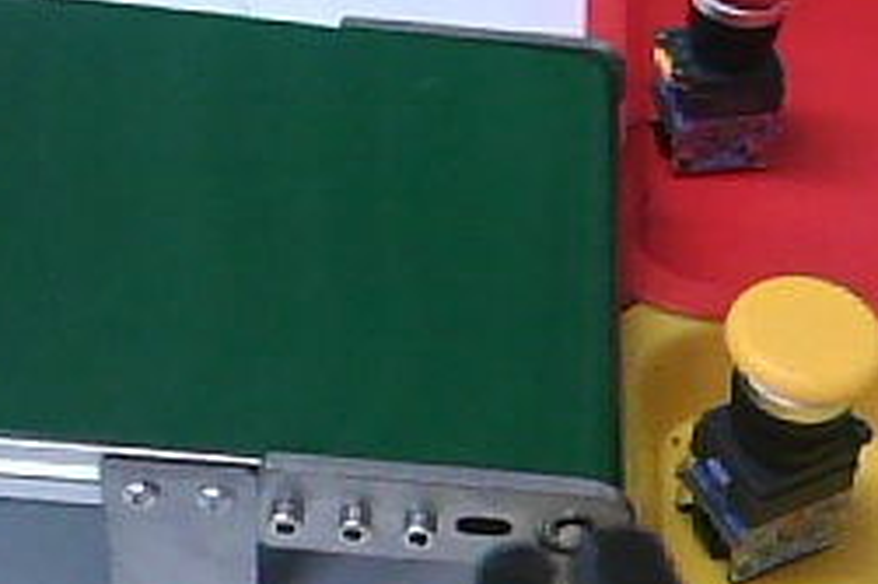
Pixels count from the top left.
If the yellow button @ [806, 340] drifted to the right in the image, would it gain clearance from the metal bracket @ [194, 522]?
Yes.
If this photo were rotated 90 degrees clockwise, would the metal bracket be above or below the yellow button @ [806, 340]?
Above.
